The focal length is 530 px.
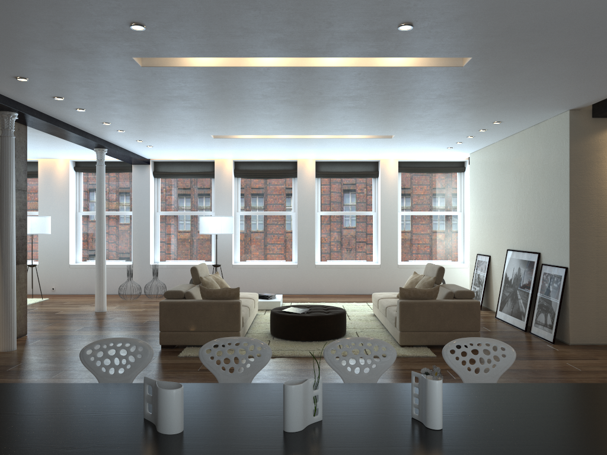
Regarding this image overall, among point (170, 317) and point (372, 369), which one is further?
point (170, 317)

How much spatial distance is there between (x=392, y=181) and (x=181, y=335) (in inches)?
264

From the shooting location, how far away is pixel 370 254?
1202 cm

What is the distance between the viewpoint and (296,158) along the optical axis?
11.4 m

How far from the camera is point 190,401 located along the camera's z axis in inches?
91.0

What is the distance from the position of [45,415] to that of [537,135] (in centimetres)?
733

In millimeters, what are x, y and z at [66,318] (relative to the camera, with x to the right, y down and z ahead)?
(-3892, 1496, 8640)

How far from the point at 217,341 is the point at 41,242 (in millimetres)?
10064

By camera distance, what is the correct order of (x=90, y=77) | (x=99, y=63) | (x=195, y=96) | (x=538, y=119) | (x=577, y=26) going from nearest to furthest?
(x=577, y=26), (x=99, y=63), (x=90, y=77), (x=195, y=96), (x=538, y=119)

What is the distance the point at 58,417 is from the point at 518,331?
270 inches

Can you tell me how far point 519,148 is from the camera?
8.24 metres

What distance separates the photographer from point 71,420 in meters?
2.08

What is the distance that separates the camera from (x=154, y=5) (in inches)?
140

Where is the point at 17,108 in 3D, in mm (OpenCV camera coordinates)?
(-3408, -1416, 6264)

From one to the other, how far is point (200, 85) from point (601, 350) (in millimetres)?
5651

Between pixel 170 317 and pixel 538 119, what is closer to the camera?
pixel 170 317

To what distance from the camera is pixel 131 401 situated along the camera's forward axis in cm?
231

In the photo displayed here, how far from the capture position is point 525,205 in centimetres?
802

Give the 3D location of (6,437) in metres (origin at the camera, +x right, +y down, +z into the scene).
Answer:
(-1.08, 0.76, 1.91)

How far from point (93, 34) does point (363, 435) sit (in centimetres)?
362

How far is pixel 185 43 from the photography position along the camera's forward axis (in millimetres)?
4286

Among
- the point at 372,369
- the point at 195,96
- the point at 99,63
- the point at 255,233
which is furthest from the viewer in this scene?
the point at 255,233

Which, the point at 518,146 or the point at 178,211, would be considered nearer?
the point at 518,146
